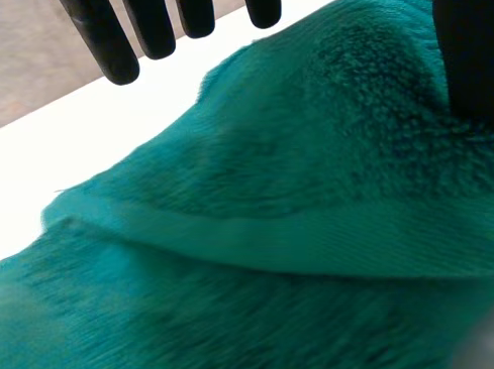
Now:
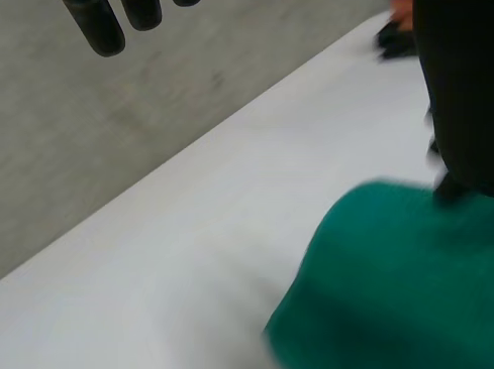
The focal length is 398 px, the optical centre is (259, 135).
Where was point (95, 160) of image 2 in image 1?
[37, 57]
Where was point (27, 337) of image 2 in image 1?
out of view
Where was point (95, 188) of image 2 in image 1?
[36, 86]
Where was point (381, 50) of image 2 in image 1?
out of view
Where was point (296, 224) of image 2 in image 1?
[190, 96]
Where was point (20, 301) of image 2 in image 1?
out of view
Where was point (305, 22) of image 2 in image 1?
out of view
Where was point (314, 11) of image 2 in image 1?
out of view
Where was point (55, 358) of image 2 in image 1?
out of view
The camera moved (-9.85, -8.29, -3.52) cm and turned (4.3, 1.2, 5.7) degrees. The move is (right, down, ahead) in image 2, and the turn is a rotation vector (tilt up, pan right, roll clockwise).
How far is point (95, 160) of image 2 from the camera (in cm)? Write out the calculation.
Same point in image 1: (37, 57)
Lens distortion: small
With the camera's turn undone = (37, 57) rotated by (-4.3, -1.2, -5.7) degrees = (23, 110)
Disparity in x = 23 - 95 = -72 px
Pixels from centre = 23 - 259 = -236 px
Depth = (focal length * move right - pixels from centre * move ahead) / disparity = (398 * (-9.85) - (-236) * (-3.52)) / (-72) = (-3920.3 - 830.72) / (-72) = -4751.02 / (-72) = 66.0 cm
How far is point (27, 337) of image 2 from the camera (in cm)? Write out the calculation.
Same point in image 1: out of view, so can't triangulate
Depth by eye: about 40.8 cm
